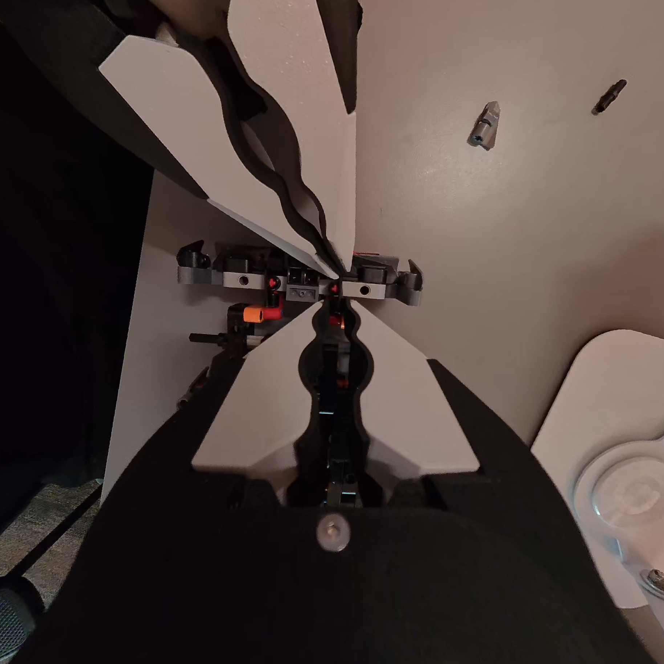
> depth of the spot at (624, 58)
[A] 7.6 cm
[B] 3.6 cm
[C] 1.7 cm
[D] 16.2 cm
[D] 16.2 cm
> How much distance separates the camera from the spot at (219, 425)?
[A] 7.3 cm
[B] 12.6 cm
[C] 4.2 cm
[A] 7.3 cm
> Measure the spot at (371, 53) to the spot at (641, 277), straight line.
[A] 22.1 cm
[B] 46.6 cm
[A] 22.1 cm
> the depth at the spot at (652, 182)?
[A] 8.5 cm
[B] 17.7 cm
[B] 17.7 cm
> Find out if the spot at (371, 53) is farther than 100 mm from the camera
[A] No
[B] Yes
[B] Yes
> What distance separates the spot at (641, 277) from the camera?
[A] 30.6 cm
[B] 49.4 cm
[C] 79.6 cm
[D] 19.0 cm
[D] 19.0 cm
